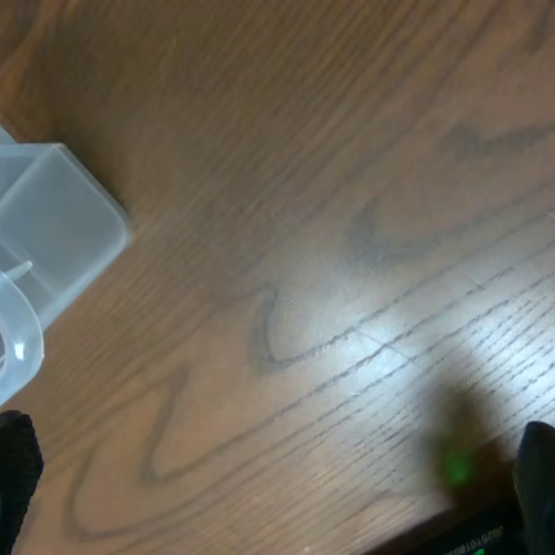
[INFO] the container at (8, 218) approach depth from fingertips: 217 mm
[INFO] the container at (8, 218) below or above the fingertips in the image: Above
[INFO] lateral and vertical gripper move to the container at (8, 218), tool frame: Left by 161 mm / down by 23 mm
